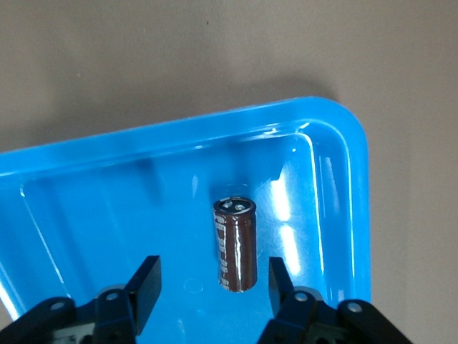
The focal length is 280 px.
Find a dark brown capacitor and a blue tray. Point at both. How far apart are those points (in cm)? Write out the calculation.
Dark brown capacitor: at (236, 244), depth ~ 18.4 cm
Blue tray: at (351, 143), depth ~ 15.8 cm
Difference in the image plane ~ 9.1 cm
Depth difference = 18.4 - 15.8 = 2.6 cm
Straight-line distance = sqrt(difference in the image plane**2 + depth difference**2) = sqrt(9.1**2 + 2.6**2) = 9.5 cm
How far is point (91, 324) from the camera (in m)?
0.104
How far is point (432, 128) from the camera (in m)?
0.188
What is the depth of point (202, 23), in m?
0.170
